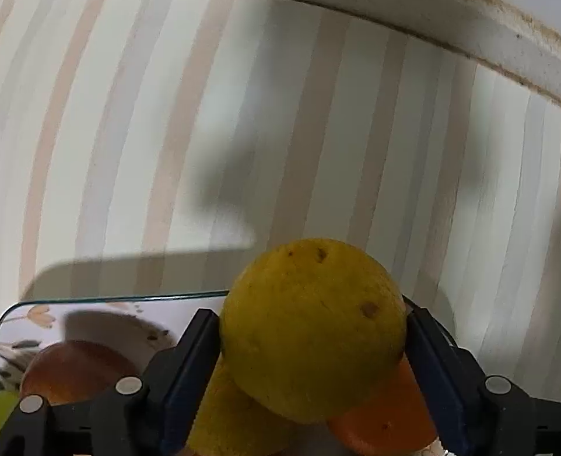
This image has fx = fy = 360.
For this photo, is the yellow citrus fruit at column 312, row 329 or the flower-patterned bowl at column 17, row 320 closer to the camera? yellow citrus fruit
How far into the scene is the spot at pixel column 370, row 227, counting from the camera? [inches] 7.0
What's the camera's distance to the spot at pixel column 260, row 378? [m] 0.095
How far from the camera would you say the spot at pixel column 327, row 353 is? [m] 0.090
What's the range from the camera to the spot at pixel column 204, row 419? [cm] 12.9
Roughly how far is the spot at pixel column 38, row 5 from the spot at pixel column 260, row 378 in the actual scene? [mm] 245
